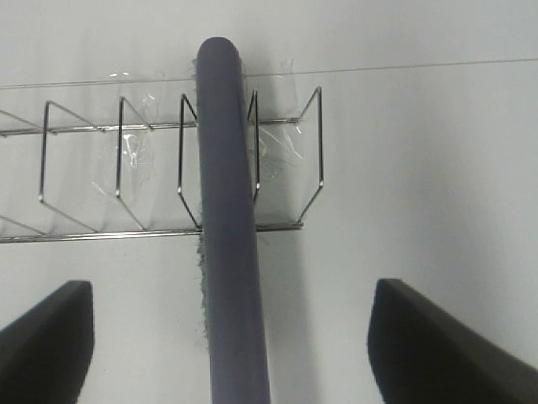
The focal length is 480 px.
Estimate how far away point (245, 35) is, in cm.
37.7
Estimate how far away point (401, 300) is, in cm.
10.4
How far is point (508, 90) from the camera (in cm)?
36.6
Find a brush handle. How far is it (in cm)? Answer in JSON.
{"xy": [227, 214], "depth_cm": 25.5}
